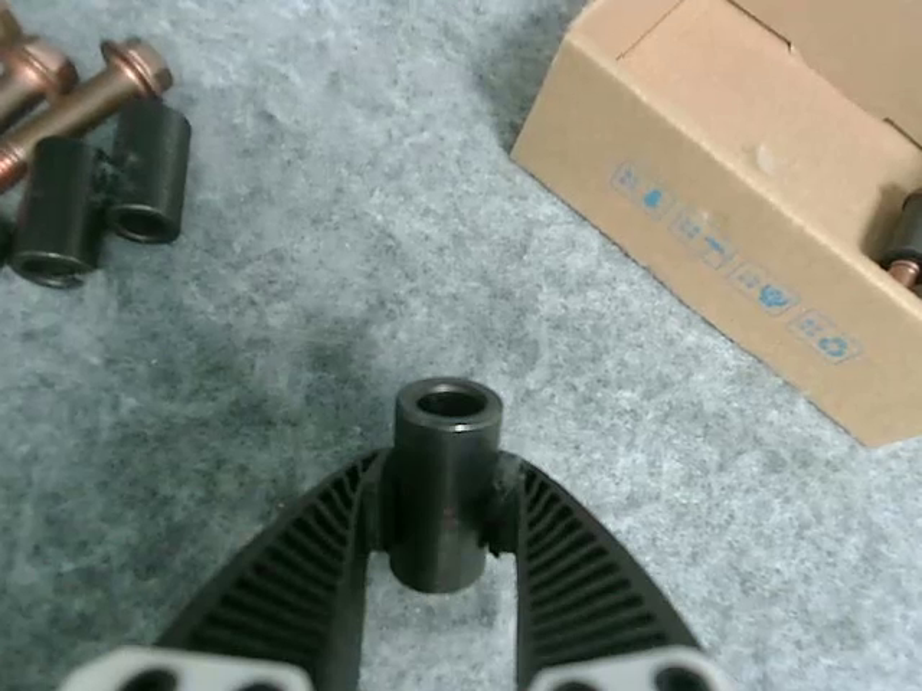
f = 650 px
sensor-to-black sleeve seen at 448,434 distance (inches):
4.3
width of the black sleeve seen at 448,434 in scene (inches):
0.8
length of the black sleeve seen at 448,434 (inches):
1.6
